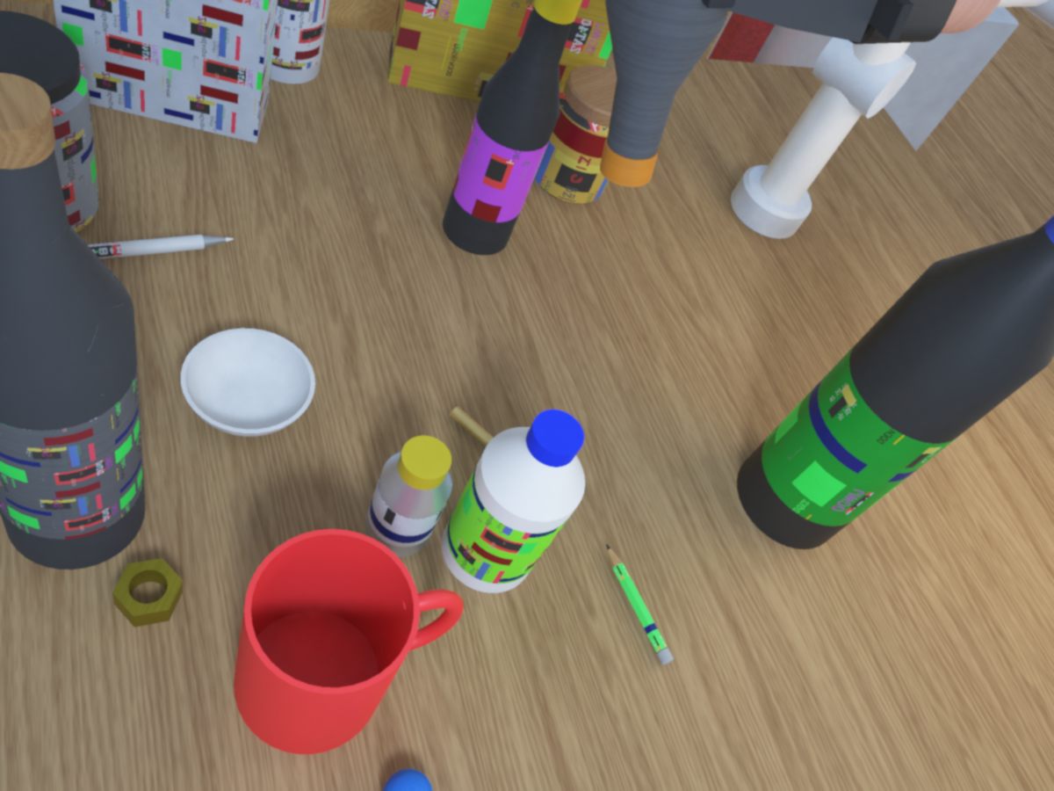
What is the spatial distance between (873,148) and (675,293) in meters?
0.432

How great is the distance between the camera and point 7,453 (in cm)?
42.0

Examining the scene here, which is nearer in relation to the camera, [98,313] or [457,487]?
[98,313]

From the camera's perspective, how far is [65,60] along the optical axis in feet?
1.862

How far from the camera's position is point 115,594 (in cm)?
50.2

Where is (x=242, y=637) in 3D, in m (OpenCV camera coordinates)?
(-0.139, 0.119, 0.440)

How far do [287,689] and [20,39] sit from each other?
17.37 inches

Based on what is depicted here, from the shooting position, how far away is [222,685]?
50.8cm

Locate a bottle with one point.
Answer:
[516,503]

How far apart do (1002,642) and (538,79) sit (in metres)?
0.555

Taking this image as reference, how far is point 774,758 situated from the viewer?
0.585 metres

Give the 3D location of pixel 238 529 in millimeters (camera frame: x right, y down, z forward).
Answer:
(-181, 84, 563)

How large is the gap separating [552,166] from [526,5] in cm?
14.6

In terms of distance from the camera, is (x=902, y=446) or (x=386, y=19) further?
(x=386, y=19)

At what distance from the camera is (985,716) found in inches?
25.71

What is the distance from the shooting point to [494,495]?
0.512 m

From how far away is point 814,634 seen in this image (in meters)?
0.649

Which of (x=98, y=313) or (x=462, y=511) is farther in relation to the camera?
(x=462, y=511)
